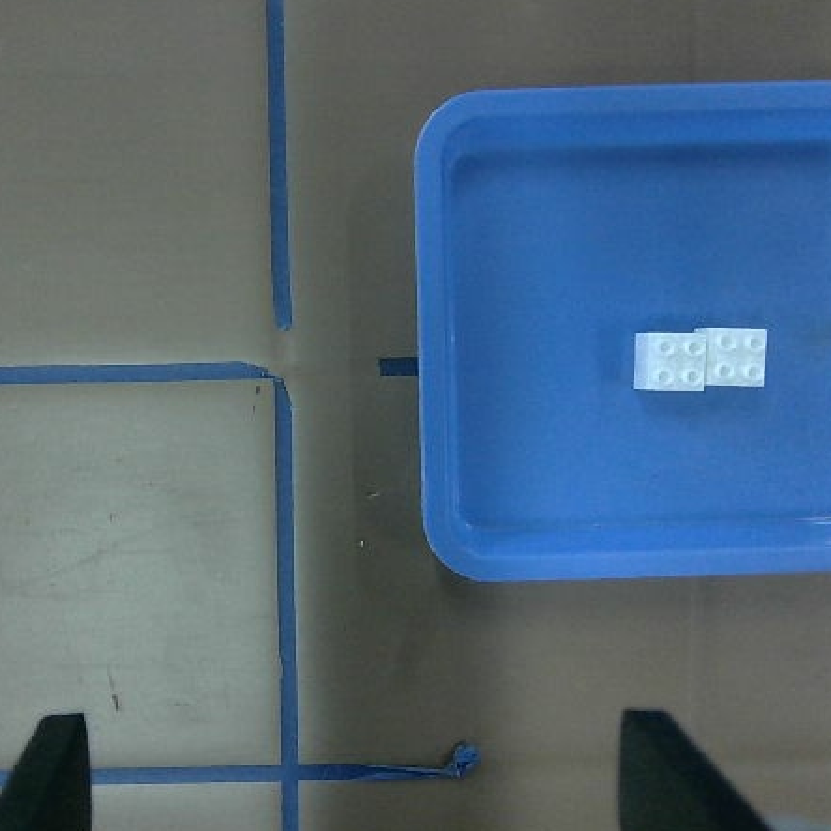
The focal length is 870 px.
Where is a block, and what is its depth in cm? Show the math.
Location: (670, 360)
Edge pixels: (635, 362), (704, 362)
Span in the image = 704 - 635 = 69 px
Real span ≈ 3.6 cm
Depth = focal length × real span / span in the image = 870 × 3.6 / 69 = 45.4 cm
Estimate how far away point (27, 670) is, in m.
0.514
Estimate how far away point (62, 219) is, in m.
0.500
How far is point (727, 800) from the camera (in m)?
0.114
